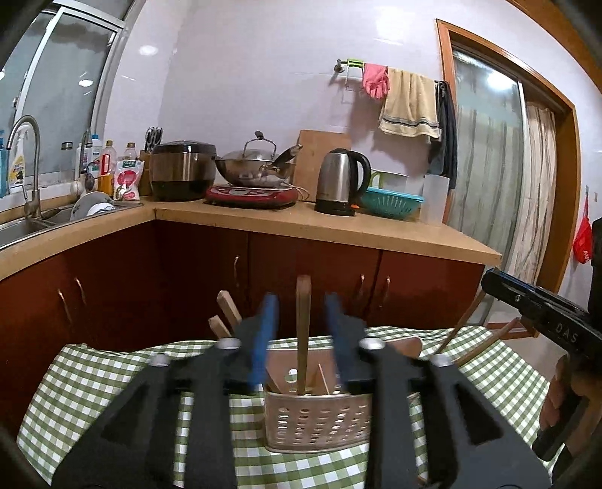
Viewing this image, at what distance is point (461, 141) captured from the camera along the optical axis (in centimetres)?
115.1

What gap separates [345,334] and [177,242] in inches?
28.92

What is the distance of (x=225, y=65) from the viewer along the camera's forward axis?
100.1 centimetres

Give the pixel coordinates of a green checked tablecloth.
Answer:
(94, 380)

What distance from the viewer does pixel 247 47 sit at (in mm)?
955

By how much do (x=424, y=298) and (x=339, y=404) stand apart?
55.6 centimetres

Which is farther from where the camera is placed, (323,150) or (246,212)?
(323,150)

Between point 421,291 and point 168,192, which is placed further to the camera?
point 168,192

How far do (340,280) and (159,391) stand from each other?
0.599 metres

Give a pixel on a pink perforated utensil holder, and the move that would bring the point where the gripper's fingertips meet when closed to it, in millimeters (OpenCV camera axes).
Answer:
(320, 417), offset (19, 133, 46)

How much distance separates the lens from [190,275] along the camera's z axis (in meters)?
0.709

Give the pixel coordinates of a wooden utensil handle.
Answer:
(302,327)

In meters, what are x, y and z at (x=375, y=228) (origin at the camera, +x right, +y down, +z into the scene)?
(0.214, -0.042, 0.647)

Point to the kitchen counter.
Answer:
(376, 230)

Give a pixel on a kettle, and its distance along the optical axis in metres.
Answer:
[340,180], 0.760 metres

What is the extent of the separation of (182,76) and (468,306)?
1.877 m

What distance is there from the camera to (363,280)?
622 mm

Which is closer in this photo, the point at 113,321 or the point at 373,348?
the point at 373,348

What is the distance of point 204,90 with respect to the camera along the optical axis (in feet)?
3.474

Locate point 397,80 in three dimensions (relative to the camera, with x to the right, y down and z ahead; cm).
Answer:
(45.6, -77.4, 83.6)

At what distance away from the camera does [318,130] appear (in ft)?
3.452

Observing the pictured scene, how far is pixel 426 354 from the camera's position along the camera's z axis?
1.292 ft
